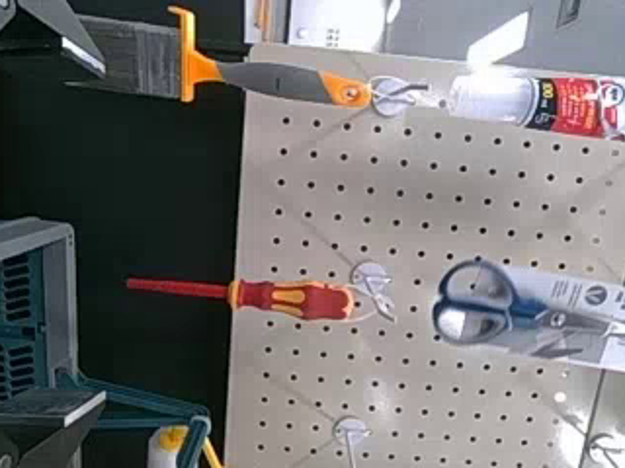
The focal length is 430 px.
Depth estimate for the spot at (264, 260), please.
The z-distance from the camera to the spot at (264, 260) is 42.5 cm.

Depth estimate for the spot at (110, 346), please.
The z-distance from the camera to the spot at (110, 346) is 45.1 cm.

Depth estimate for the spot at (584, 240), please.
The z-distance from the camera to the spot at (584, 240) is 42.2 cm.

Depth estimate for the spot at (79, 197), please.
The z-distance from the camera to the spot at (79, 197) is 42.1 cm.

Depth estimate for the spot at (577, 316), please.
The z-distance from the camera to the spot at (577, 316) is 33.5 cm.

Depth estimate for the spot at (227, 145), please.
The z-distance from the camera to the spot at (227, 145) is 41.8 cm.

